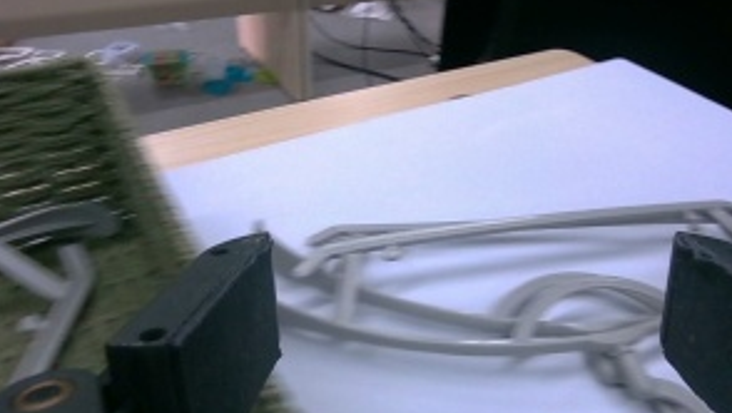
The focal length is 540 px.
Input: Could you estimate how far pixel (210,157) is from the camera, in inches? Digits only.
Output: 19.6
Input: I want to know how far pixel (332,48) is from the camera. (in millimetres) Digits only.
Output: 2187
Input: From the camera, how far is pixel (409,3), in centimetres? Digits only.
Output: 196.4
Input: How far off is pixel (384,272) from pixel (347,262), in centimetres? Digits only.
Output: 2.6
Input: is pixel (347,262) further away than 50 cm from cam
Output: nope
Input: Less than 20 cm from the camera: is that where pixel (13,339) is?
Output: nope
